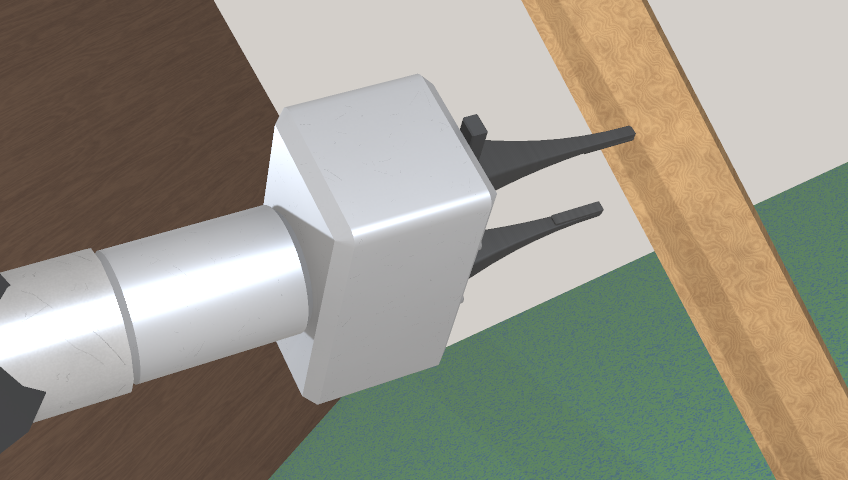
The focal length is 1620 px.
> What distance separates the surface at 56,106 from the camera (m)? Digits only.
4.51
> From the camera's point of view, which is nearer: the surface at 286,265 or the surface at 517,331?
surface at 286,265
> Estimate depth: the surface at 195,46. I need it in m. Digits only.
5.17
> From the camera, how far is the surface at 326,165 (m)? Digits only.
0.52
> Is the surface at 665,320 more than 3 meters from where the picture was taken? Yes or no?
yes
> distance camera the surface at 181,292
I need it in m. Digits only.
0.53
